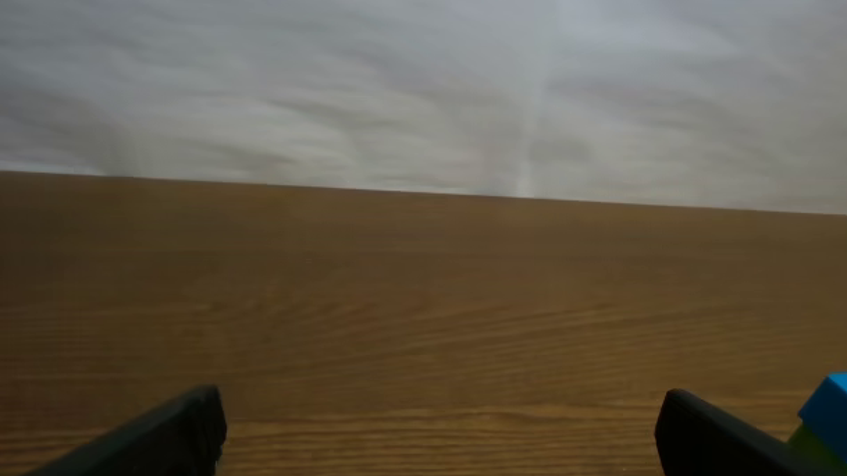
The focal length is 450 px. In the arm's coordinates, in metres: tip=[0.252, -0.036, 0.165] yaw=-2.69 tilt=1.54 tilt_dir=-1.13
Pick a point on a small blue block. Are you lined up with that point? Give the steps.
Small blue block: at (844, 411)
Spot straight below the gripper: below the image
Offset right in the image ≈ 0.200 m
Offset up in the image ≈ 0.095 m
Image right, in the arm's axes = (cos(yaw), sin(yaw)) = (cos(-2.69), sin(-2.69)) = (-0.900, -0.436)
Image up, in the arm's axes = (-sin(yaw), cos(yaw)) = (0.436, -0.900)
Move = offset right × image right + offset up × image up = 0.200 × (-0.900, -0.436) + 0.095 × (0.436, -0.900) = (-0.139, -0.173) m
Goal = tip + move = (0.252, -0.036) + (-0.139, -0.173) = (0.113, -0.209) m
Distance to move = √((-0.139)² + (-0.173)²) = 0.222 m
Lined up (within 0.02 m)? 0.222 ≥ 0.02, so no
